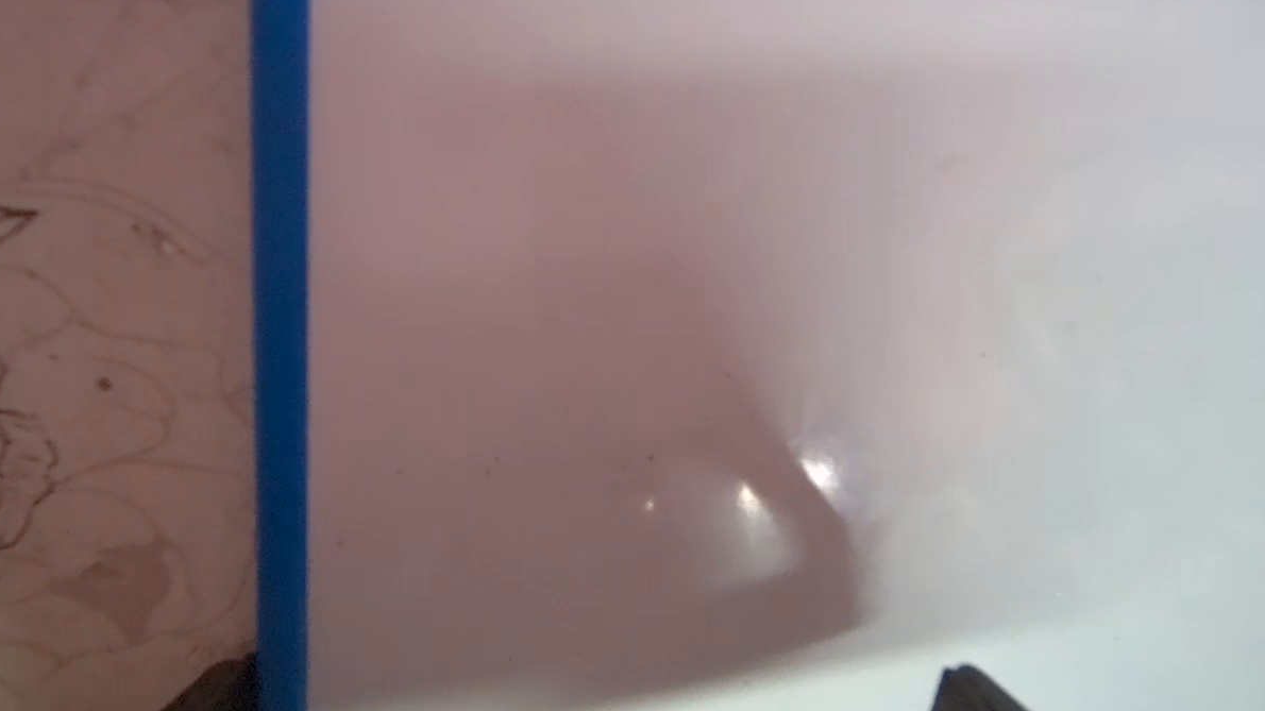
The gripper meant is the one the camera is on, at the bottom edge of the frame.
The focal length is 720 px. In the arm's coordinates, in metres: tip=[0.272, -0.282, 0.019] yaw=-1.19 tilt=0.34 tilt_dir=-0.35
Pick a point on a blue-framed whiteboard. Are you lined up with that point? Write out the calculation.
Blue-framed whiteboard: pixel (1001, 235)
Spot straight below the gripper: (591, 661)
Offset right in the picture: about 0.057 m
Offset up in the picture: about 0.056 m
Picture right, in the arm's axes = (cos(yaw), sin(yaw)) = (cos(-1.19), sin(-1.19)) = (0.372, -0.928)
Picture up, in the arm's axes = (-sin(yaw), cos(yaw)) = (0.928, 0.372)
Move = offset right * picture right + offset up * picture up = 0.057 * (0.372, -0.928) + 0.056 * (0.928, 0.372) = (0.073, -0.032) m
Goal = tip + move = (0.272, -0.282) + (0.073, -0.032) = (0.345, -0.314) m
Length of the move = sqrt(0.073^2 + (-0.032)^2) = 0.080 m
Lined up (within 0.02 m)? 0.080 >= 0.02, so no
